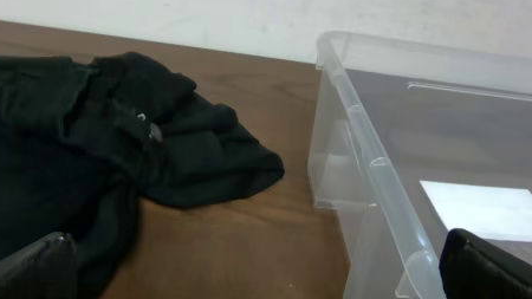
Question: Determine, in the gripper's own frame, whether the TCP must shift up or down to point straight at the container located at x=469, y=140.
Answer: down

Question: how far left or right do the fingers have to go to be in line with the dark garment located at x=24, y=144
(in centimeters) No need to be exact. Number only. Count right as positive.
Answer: -16

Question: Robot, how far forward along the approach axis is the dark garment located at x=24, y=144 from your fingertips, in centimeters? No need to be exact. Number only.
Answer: 16

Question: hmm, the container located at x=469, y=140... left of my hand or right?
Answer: right

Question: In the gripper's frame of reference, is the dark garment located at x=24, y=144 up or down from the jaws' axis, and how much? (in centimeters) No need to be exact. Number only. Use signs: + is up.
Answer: -7

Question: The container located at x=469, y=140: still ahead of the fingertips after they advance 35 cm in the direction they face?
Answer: No

